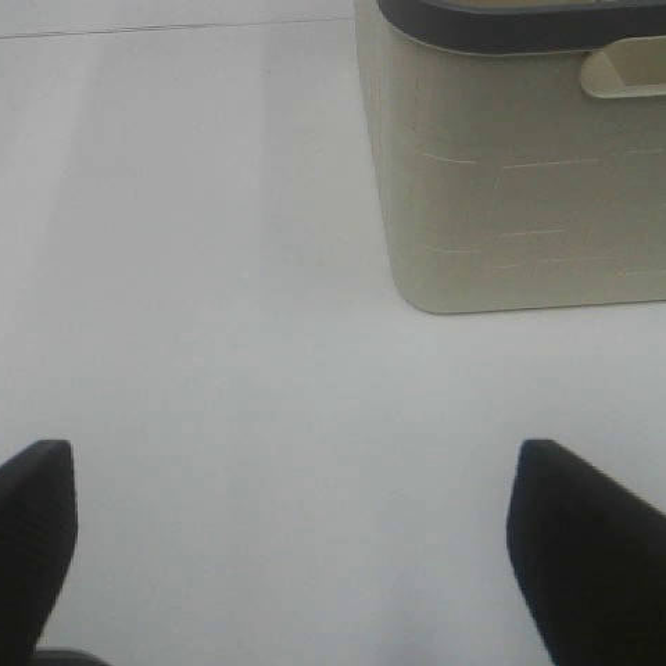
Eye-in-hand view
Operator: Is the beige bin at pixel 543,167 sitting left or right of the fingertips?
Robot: right
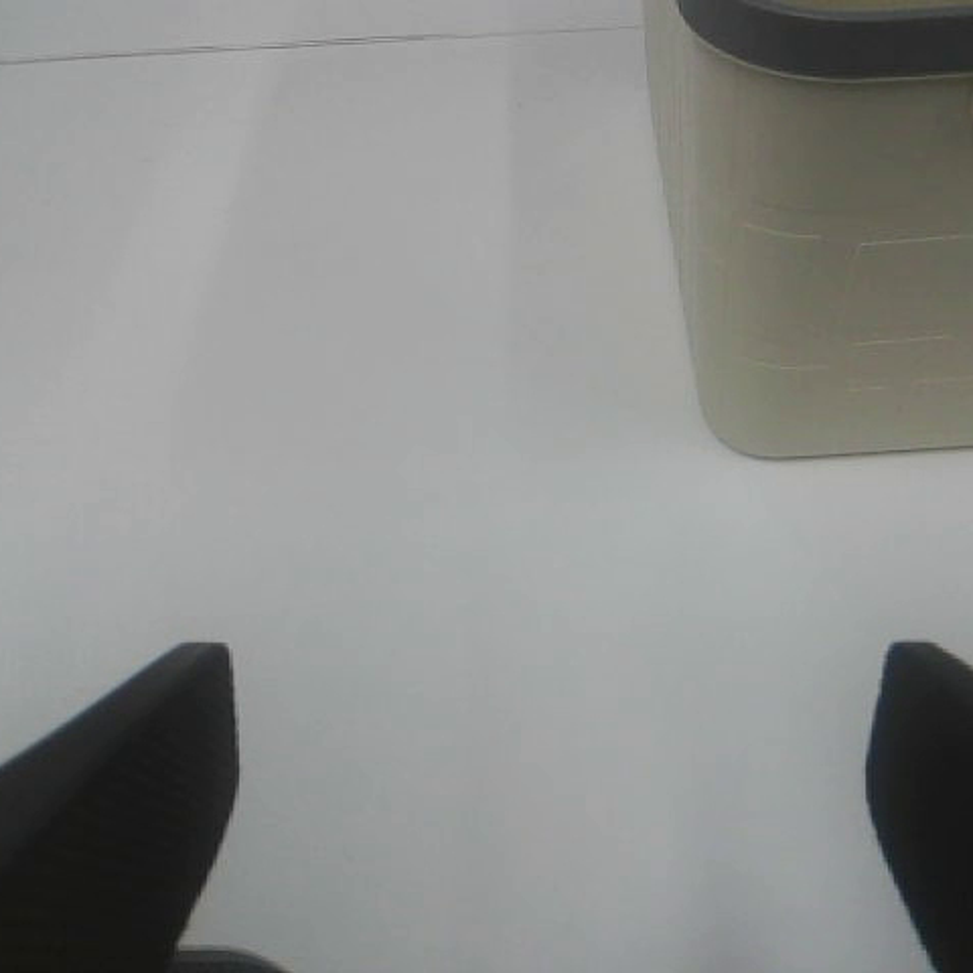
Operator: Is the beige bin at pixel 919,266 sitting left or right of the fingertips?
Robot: right
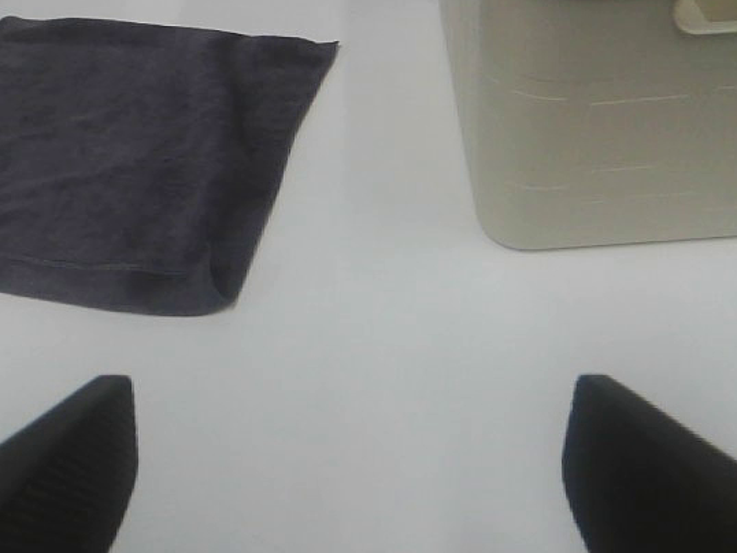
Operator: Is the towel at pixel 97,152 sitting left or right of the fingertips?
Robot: left
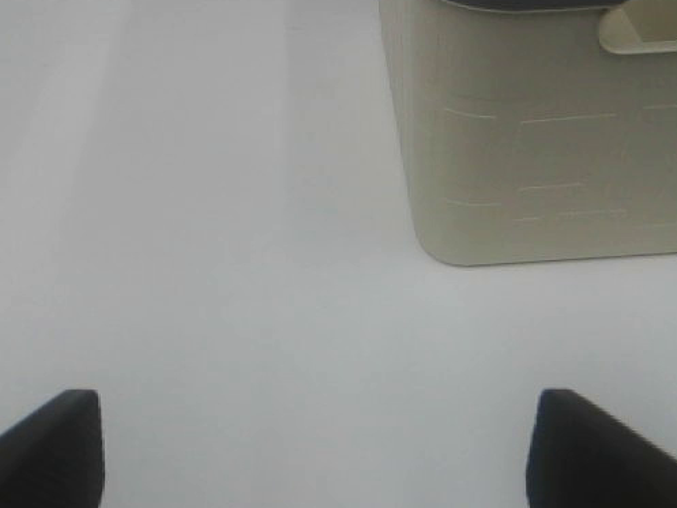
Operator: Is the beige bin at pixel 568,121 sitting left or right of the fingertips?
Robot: right
